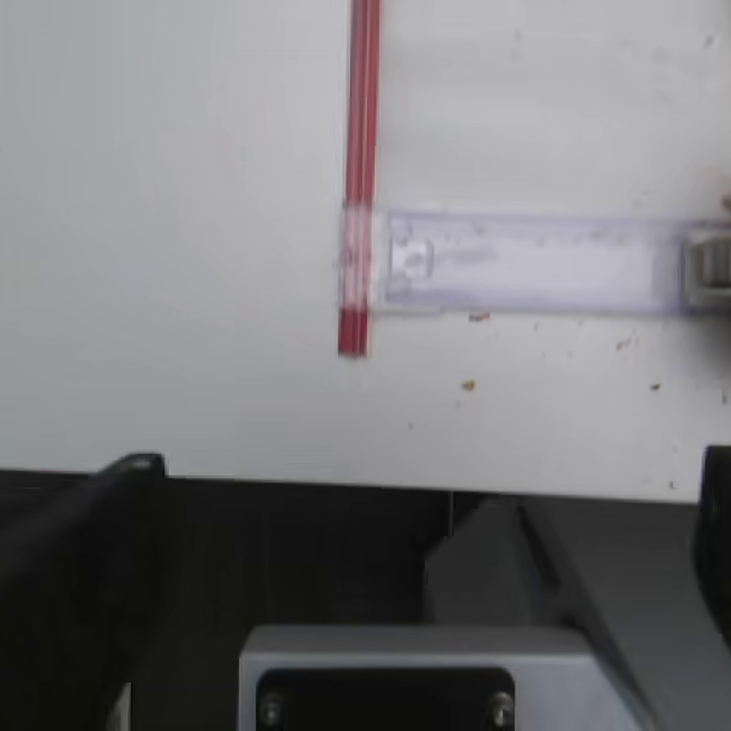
Are the gripper fingertips closer than 100 millimeters to the red strip at pixel (x=366, y=64)? Return JSON.
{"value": false}

